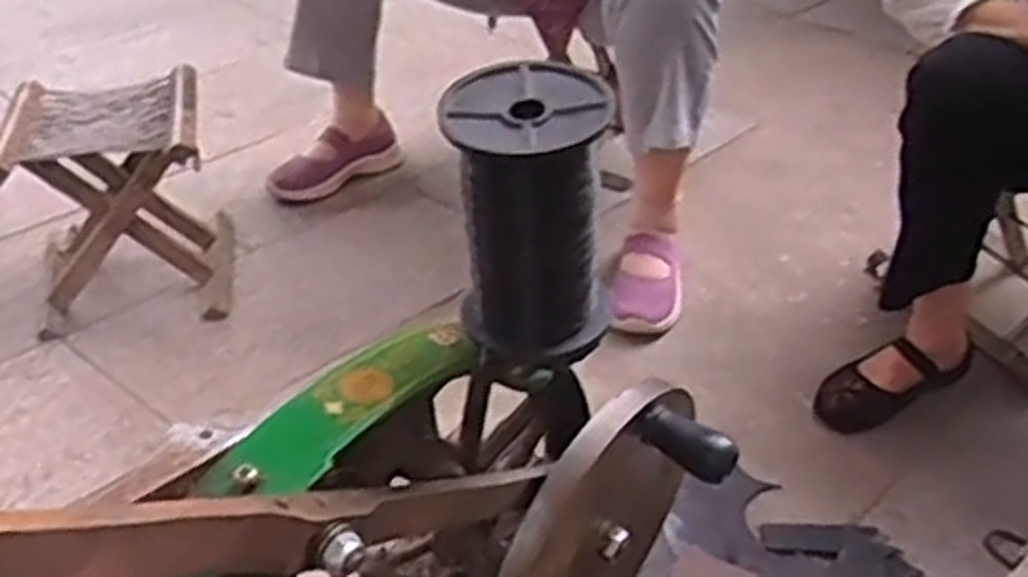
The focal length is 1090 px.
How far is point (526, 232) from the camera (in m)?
0.37
